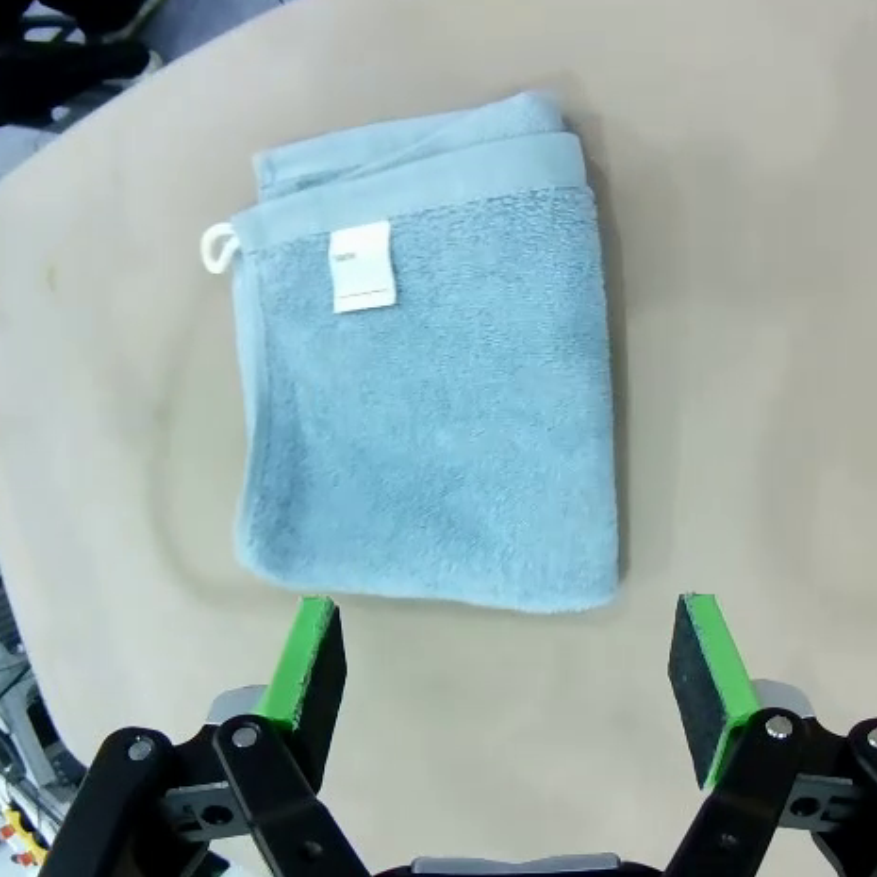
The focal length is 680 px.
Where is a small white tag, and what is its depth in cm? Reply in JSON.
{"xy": [361, 266], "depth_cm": 27.0}
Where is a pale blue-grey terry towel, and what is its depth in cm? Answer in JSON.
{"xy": [432, 455], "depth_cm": 27.6}
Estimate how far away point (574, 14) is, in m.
0.21
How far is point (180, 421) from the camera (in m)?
0.37
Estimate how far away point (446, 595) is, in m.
0.27
